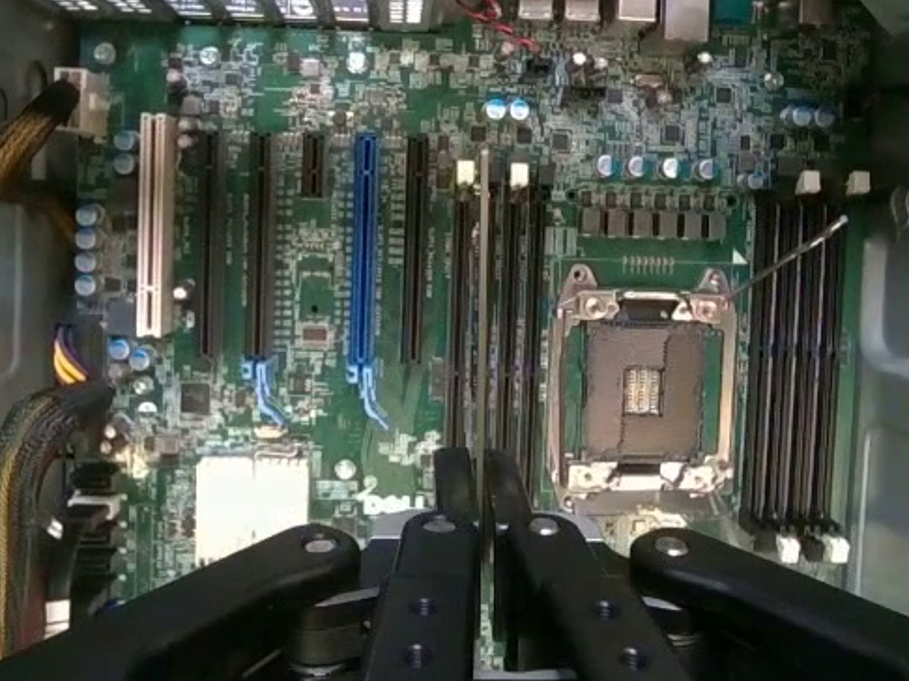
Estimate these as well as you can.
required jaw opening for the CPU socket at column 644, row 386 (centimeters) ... 7.7
